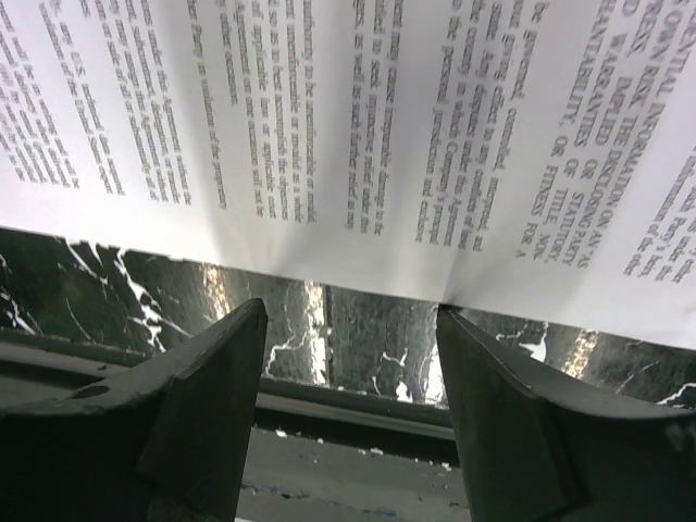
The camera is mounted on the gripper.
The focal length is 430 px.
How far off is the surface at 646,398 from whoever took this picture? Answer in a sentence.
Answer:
The surface at 646,398 lies at roughly 154mm from the camera.
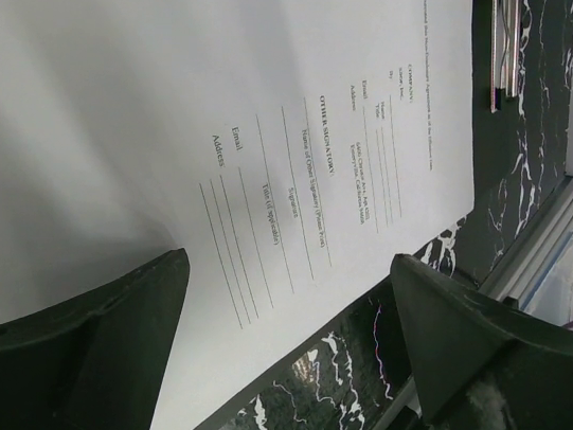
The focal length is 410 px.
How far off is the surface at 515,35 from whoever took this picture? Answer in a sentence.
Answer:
The surface at 515,35 lies at roughly 293mm from the camera.
